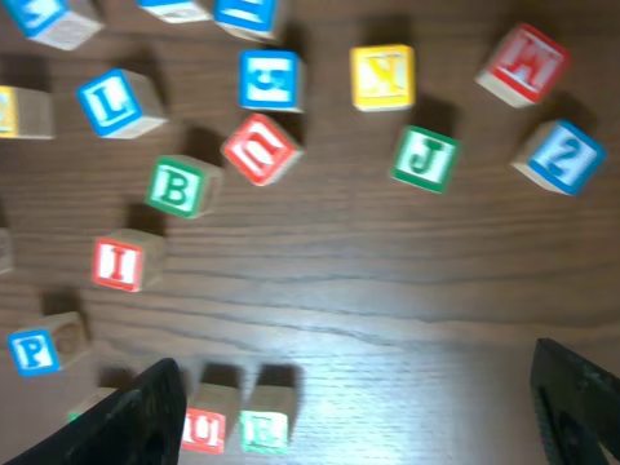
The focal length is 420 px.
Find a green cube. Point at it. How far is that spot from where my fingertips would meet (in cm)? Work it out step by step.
Where the fingertips would meet: at (344, 384), depth ≈ 9.5 cm
Green cube: at (428, 149), depth ≈ 22.7 cm
Ahead = object depth − fingertip depth = 22.7 − 9.5 = 13.2 cm
Right of the fingertips ≈ 4.5 cm
Down from the fingertips ≈ -7.9 cm
Distance = √(ahead² + right² + down²) = √(13.2² + 4.5² + (-7.9)²) = 16.0 cm
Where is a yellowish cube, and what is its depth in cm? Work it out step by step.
Position in the image: (384, 62)
Edges: (382, 47), (385, 110)
Apparent size = √((385 − 382)² + (110 − 47)²) = 63 px
Actual size ≈ 3.2 cm
Depth = focal length × actual size ÷ apparent size = 420 × 3.2 ÷ 63 = 21.3 cm
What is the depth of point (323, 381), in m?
0.291
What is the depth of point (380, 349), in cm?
28.3
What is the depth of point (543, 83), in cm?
21.5
